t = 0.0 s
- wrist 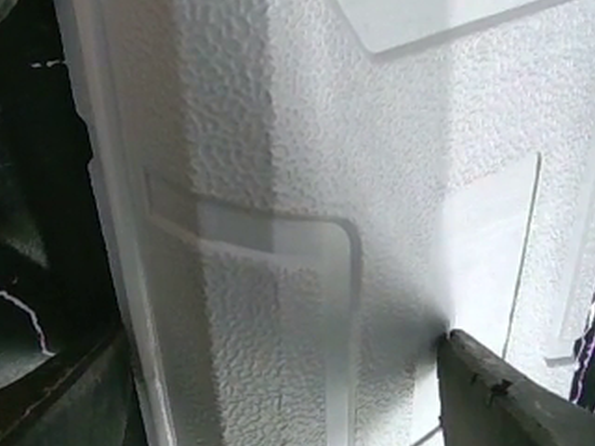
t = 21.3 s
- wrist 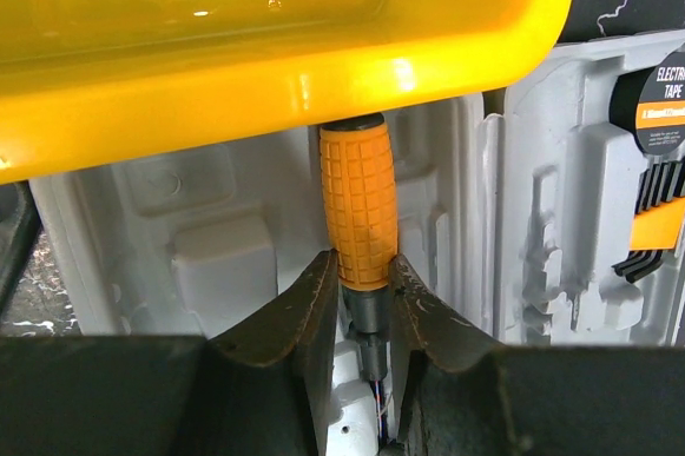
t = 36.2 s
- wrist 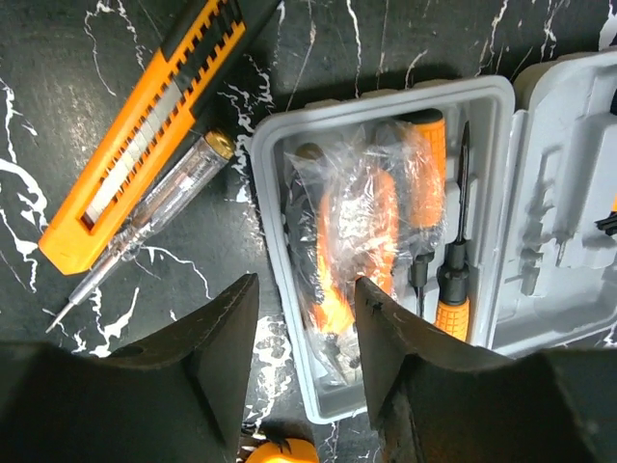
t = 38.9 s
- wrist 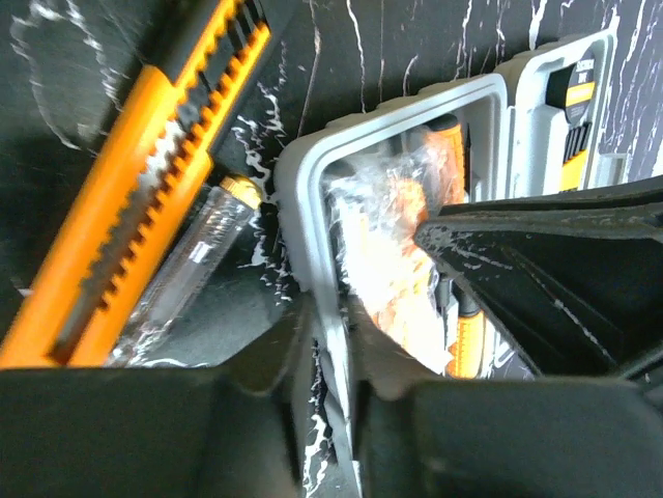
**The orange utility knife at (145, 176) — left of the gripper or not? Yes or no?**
Yes

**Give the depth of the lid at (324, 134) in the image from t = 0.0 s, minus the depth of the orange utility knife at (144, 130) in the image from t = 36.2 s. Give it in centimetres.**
-4.7

